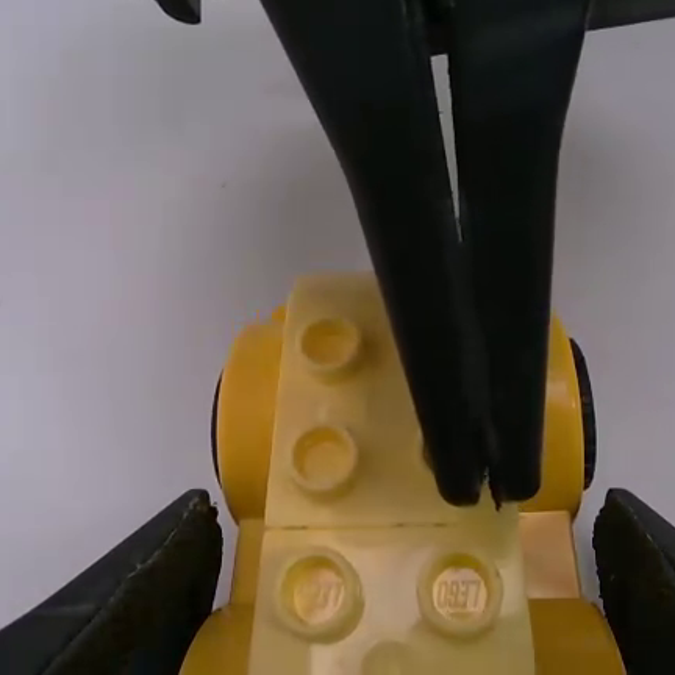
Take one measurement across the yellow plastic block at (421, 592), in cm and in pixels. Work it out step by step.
Real span ≈ 3.1 cm
Edge pixels: (258, 592), (522, 592)
Apparent span = 522 - 258 = 264 px
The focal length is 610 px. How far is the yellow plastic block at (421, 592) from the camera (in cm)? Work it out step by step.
Distance = focal length · real span / apparent span = 610 · 3.1 / 264 = 7.2 cm
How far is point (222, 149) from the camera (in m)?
0.173
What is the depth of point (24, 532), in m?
0.119
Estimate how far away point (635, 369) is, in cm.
12.4
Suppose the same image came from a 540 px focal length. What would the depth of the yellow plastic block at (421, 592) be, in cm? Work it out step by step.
Distance = focal length · real span / apparent span = 540 · 3.1 / 264 = 6.3 cm
